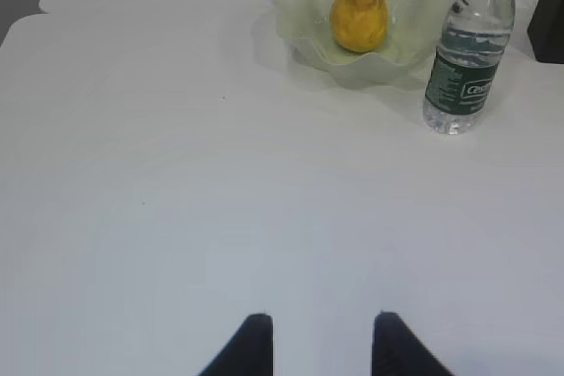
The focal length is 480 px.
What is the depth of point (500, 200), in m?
0.444
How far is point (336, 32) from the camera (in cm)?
56.5
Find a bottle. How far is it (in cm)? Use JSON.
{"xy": [468, 69], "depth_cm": 43.8}
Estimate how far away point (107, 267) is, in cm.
38.9
